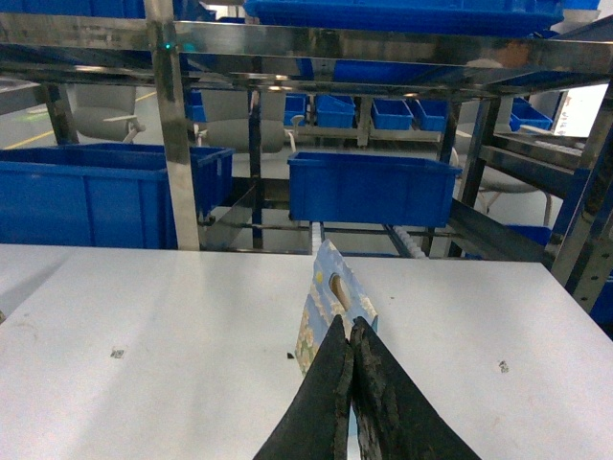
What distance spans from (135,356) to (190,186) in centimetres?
27.5

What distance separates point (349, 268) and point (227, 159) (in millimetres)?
968

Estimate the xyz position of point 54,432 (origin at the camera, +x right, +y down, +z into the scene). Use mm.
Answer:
(-249, 189, 366)

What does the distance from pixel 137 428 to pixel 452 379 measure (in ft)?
1.125

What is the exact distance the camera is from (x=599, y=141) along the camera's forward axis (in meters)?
0.595

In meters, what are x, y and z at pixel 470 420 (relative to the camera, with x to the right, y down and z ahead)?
(0.167, 0.192, 0.396)

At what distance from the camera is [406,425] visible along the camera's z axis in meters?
0.065

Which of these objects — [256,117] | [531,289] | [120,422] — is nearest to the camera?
[120,422]

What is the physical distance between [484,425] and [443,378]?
64 millimetres

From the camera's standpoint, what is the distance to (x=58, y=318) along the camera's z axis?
502mm

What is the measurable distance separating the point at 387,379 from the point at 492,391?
1.404 ft

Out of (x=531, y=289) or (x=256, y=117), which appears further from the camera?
(x=256, y=117)

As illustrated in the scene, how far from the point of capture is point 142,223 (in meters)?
0.714

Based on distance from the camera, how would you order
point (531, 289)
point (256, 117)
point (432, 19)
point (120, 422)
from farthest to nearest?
point (256, 117)
point (531, 289)
point (432, 19)
point (120, 422)

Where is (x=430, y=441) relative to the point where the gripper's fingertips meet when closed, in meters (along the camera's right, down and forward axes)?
(0.010, 0.011, -0.039)

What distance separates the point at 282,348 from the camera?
0.471 meters

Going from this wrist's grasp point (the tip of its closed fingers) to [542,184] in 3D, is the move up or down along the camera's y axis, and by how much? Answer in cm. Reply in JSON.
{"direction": "up", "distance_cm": 14.8}

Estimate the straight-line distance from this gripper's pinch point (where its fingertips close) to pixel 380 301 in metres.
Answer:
0.474

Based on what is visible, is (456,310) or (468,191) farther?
(468,191)

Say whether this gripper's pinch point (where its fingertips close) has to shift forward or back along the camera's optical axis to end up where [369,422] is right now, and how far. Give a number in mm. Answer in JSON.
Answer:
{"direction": "back", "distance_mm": 22}

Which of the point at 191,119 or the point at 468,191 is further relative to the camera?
the point at 468,191

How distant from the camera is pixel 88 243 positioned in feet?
2.385

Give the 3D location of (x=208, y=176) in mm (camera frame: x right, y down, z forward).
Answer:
(-276, -161, 1018)

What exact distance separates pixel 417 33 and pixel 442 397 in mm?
449

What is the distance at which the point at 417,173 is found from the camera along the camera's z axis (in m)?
1.032

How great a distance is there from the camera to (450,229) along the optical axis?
1169 millimetres

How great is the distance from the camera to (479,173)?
4.068 ft
